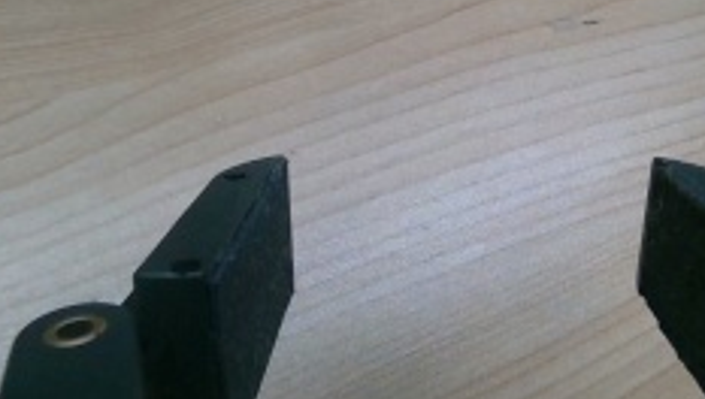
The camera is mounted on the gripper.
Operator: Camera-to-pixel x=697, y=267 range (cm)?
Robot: ~8.3 centimeters
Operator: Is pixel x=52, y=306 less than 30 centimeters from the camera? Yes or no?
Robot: Yes
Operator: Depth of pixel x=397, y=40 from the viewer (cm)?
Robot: ~18.7 centimeters
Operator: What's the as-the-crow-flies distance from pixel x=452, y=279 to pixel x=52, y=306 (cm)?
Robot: ~8.5 centimeters
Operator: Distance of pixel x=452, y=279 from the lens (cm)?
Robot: ~15.1 centimeters
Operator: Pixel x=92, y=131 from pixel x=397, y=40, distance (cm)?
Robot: ~8.4 centimeters
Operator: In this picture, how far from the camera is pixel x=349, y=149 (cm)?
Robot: ~16.6 centimeters
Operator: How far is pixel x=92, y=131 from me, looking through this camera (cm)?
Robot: ~16.3 centimeters
